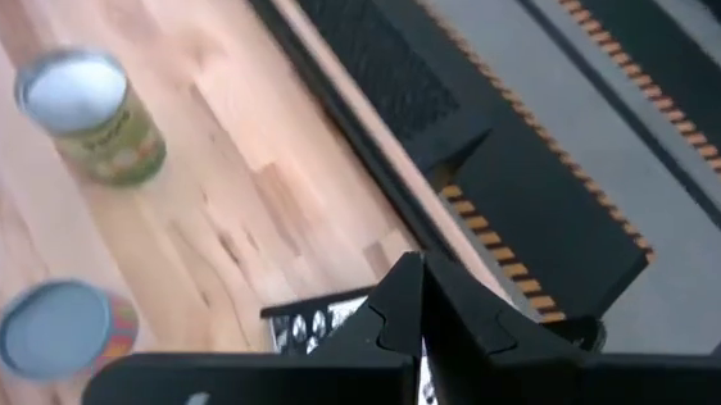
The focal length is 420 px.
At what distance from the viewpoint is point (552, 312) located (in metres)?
1.278

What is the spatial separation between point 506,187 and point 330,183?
1.131m

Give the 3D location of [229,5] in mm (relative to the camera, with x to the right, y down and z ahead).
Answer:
(-144, -217, 467)

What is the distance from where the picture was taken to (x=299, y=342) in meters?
0.285

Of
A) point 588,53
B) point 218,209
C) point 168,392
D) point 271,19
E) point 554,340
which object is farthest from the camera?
point 588,53

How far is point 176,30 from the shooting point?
1.462 feet

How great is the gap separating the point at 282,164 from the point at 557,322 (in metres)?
0.317

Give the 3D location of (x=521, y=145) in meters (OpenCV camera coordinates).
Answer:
(0.584, -0.207, 1.484)

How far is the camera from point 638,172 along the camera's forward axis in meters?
1.554

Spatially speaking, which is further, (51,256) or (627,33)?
(627,33)

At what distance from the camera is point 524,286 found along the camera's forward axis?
1.292 meters

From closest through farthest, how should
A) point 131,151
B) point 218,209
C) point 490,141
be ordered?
point 131,151
point 218,209
point 490,141

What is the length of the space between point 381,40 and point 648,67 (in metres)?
1.568

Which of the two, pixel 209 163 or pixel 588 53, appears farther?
pixel 588 53

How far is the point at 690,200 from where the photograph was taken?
5.059 ft

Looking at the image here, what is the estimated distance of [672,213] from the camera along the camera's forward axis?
59.32 inches

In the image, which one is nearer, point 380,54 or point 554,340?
point 554,340

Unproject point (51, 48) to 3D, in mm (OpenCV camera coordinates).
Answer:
(-298, -150, 418)

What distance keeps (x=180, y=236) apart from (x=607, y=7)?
220.8 centimetres

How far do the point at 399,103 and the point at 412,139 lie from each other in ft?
0.257

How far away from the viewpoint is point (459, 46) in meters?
1.609

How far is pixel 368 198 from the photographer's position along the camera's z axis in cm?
41.0

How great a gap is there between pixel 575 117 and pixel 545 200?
0.439 metres
